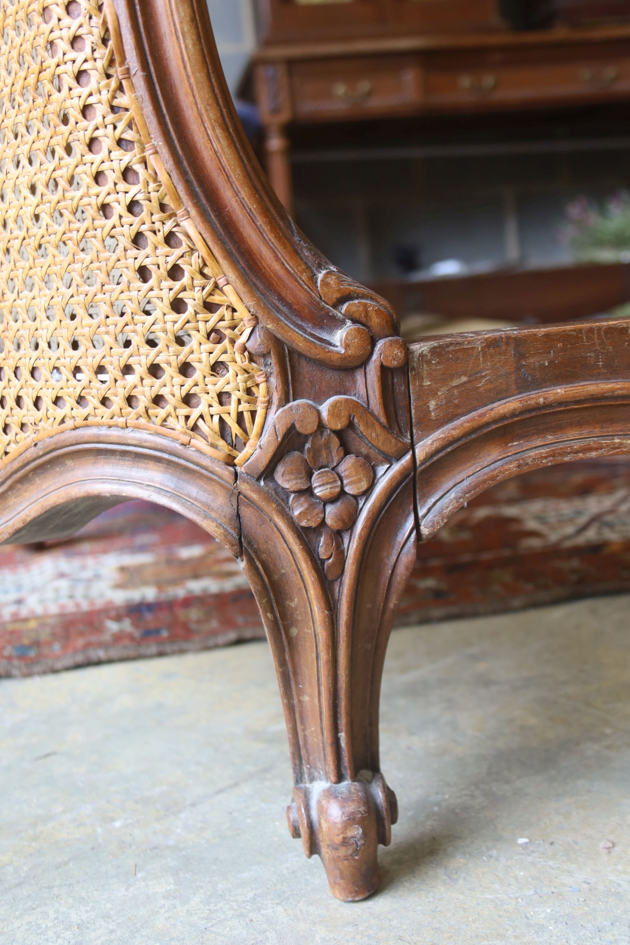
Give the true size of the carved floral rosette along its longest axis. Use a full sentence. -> Measured along its longest side, the carved floral rosette is about 6.1 centimeters.
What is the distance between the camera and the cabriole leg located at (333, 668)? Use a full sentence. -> Relative to the camera, the cabriole leg located at (333, 668) sits at a depth of 50.1 centimeters.
